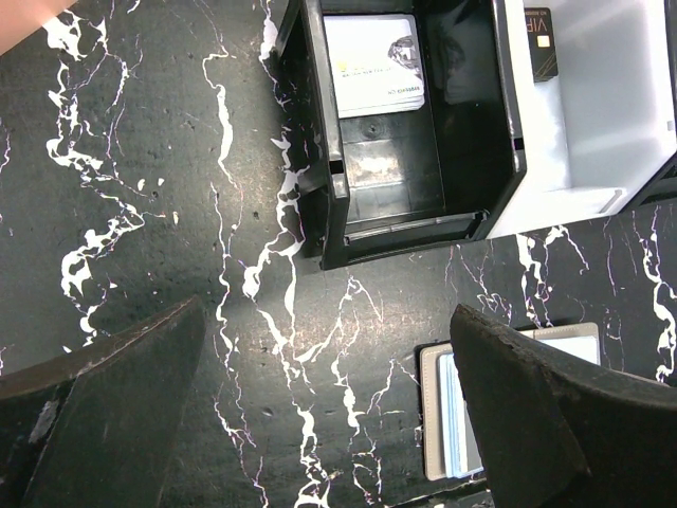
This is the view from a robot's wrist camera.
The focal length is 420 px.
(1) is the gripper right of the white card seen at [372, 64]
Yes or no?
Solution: no
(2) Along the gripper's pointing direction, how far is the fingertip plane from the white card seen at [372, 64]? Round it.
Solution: 20 cm
